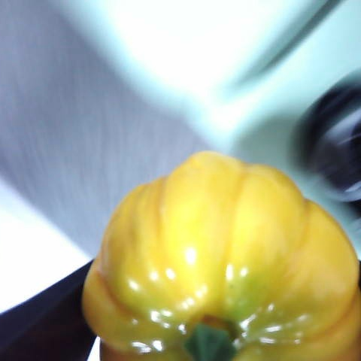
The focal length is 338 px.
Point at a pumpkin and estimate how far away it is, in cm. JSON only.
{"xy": [224, 263], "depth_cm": 7.5}
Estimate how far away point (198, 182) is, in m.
0.088
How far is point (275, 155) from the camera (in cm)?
15.2
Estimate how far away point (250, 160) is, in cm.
15.5
